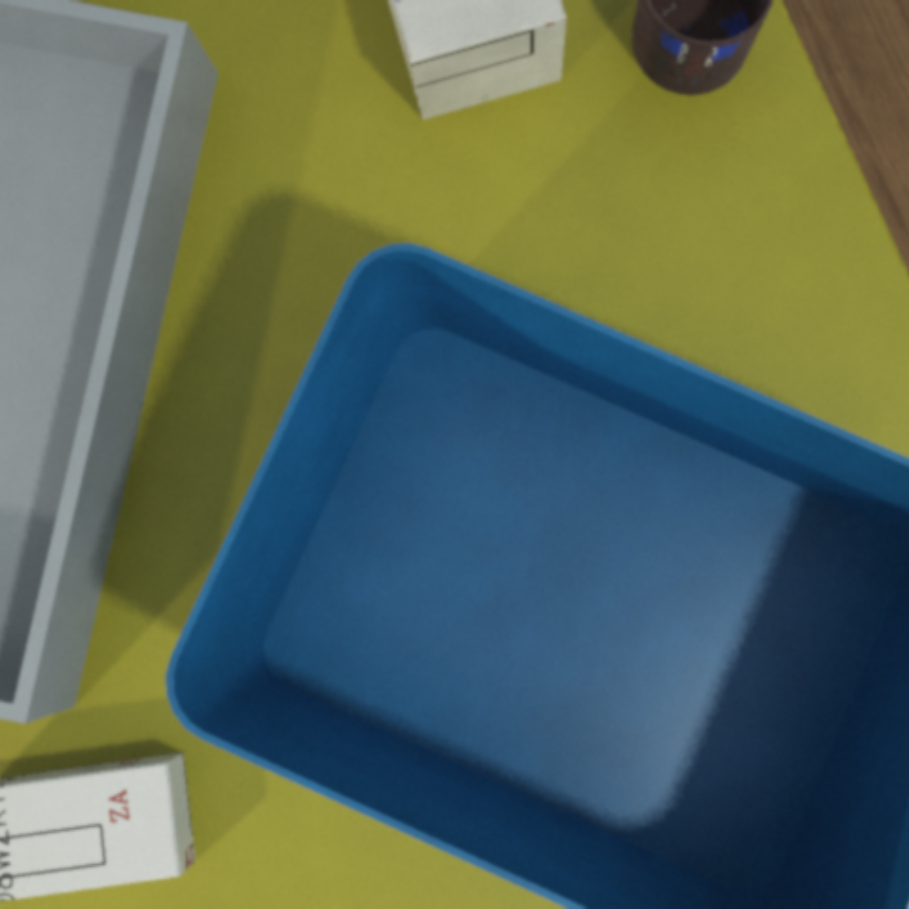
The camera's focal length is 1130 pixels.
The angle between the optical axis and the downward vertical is 6 deg.
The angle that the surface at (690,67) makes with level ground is 89 deg.
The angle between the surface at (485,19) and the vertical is 90 deg.
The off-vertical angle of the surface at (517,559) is 90 deg.
